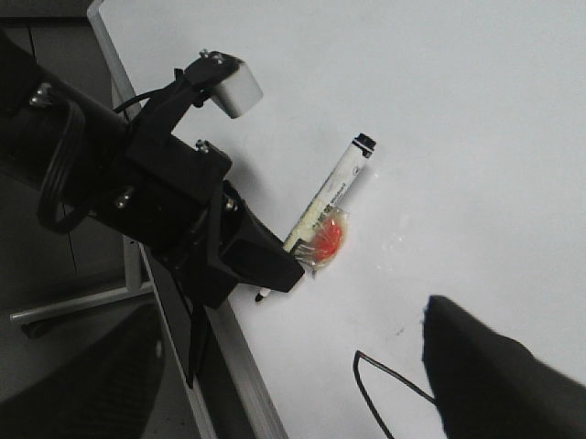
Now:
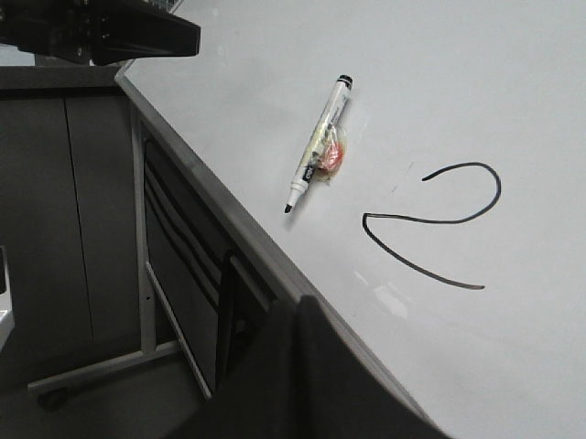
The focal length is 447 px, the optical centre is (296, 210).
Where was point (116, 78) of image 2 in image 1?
[88, 13]
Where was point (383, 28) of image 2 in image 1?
[420, 61]
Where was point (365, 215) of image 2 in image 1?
[358, 354]
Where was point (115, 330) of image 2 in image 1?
[99, 268]
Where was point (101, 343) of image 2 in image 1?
[84, 278]
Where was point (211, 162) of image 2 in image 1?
hidden
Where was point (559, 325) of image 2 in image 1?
out of view
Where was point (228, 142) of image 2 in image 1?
hidden
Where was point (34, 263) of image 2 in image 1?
[8, 204]
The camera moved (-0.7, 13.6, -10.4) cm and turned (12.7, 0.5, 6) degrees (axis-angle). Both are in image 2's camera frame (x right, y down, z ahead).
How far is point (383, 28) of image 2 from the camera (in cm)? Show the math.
In image 1: (420, 61)
Lens distortion: small
Corrected for the turn = (420, 61) rotated by (-12.7, -0.5, -6) degrees = (399, 154)
Disparity in y = 154 - 28 = 126 px
Pixels from centre = 154 - 210 = -56 px
Depth = (focal length × move down - pixels from centre × move ahead) / disparity = (447 × 13.6 - (-56) × (-10.4)) / 126 = (6079.2 - 582.4) / 126 = 5496.8 / 126 = 43.6 cm
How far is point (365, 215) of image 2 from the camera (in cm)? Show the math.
In image 1: (358, 354)
Lens distortion: small
Corrected for the turn = (358, 354) rotated by (-12.7, -0.5, -6) degrees = (382, 465)
Disparity in y = 465 - 215 = 250 px
Pixels from centre = 465 - 210 = 255 px
Depth = (focal length × move down - pixels from centre × move ahead) / disparity = (447 × 13.6 - 255 × (-10.4)) / 250 = (6079.2 - (-2652)) / 250 = 8731.2 / 250 = 34.9 cm
